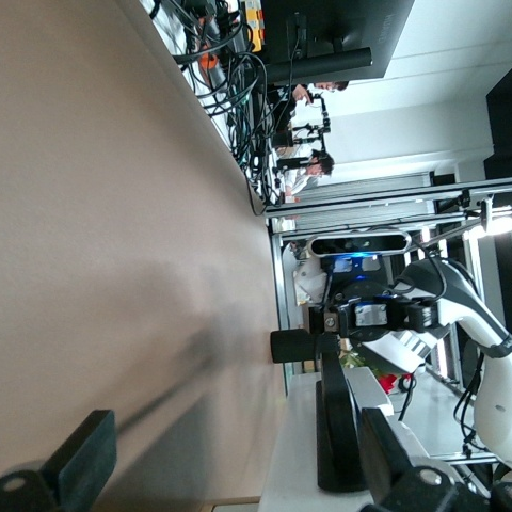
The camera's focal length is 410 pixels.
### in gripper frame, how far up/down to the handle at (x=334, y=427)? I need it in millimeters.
62 down

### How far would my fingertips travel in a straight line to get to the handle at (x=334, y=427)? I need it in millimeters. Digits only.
140

